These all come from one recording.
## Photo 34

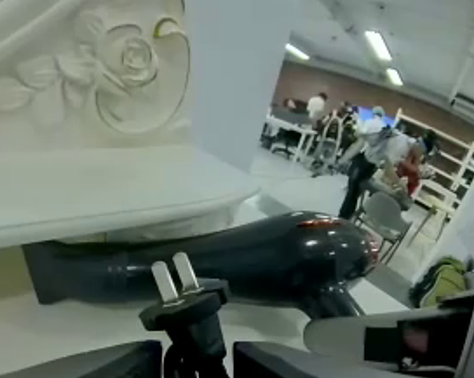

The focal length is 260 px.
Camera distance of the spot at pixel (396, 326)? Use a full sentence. The depth at the spot at pixel (396, 326) is 12.9 centimeters.
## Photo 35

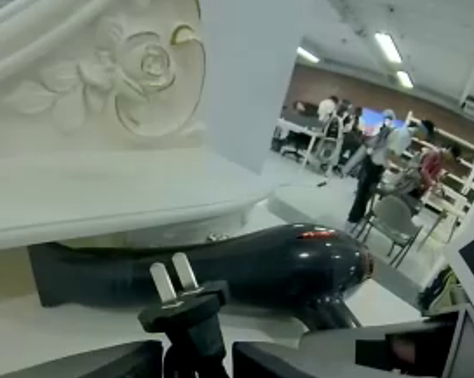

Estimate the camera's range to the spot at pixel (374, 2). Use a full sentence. The z-distance from the camera to the spot at pixel (374, 2) is 282.2 centimeters.
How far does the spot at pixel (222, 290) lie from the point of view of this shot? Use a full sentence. The spot at pixel (222, 290) sits 10.6 centimeters from the camera.
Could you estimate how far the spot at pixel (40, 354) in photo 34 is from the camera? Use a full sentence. The spot at pixel (40, 354) in photo 34 is at a depth of 13.2 centimeters.
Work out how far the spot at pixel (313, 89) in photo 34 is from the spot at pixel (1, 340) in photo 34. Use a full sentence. The Euclidean distance from the spot at pixel (313, 89) in photo 34 to the spot at pixel (1, 340) in photo 34 measures 507.9 centimeters.
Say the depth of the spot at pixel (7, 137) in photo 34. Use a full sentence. The camera sees the spot at pixel (7, 137) in photo 34 at a depth of 17.9 centimeters.
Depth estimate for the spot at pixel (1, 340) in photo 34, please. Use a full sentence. The distance between the lens and the spot at pixel (1, 340) in photo 34 is 12.5 centimeters.
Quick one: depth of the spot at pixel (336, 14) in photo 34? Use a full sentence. The spot at pixel (336, 14) in photo 34 sits 340.6 centimeters from the camera.
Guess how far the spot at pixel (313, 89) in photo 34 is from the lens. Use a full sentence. The range from the camera to the spot at pixel (313, 89) in photo 34 is 459.3 centimeters.
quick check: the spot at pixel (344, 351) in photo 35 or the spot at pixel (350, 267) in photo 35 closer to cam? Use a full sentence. In the depth comparison of the spot at pixel (344, 351) in photo 35 and the spot at pixel (350, 267) in photo 35, the closer one is the spot at pixel (344, 351) in photo 35.
